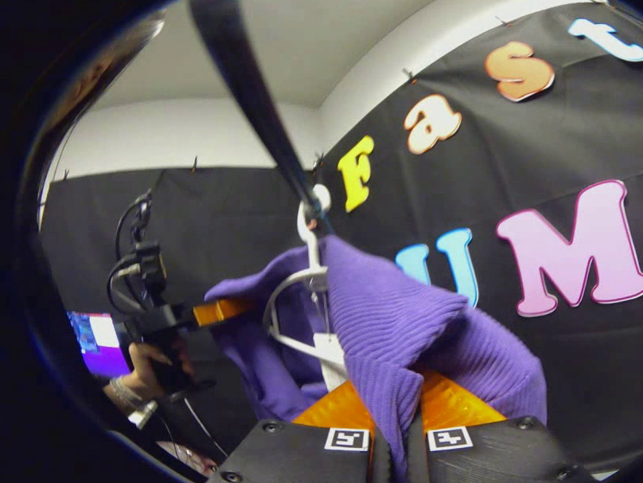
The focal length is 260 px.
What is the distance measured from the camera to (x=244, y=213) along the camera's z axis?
4.804 feet

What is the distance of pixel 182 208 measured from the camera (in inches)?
59.83

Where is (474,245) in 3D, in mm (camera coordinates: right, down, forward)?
(408, 10, 591)

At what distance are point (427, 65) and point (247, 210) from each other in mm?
1249

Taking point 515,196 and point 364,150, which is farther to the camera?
point 364,150

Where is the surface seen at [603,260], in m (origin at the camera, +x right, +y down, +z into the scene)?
(0.564, 0.044, 0.273)

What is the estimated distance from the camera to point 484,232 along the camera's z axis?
0.56 metres

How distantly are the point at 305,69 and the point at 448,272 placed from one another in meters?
2.17

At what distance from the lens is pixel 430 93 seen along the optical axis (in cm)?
71.8

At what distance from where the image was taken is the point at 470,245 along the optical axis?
23.73 inches

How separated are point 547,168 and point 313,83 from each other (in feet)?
7.26

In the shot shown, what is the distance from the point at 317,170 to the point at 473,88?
1.02 meters

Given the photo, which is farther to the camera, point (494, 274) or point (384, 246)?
point (384, 246)

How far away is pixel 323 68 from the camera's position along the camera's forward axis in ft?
5.75

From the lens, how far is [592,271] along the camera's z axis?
29.7 cm

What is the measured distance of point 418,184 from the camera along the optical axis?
78.2 centimetres

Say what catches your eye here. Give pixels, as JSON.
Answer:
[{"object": "lit screen", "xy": [95, 342]}, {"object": "garment", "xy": [393, 334]}]

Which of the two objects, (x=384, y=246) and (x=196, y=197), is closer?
(x=384, y=246)
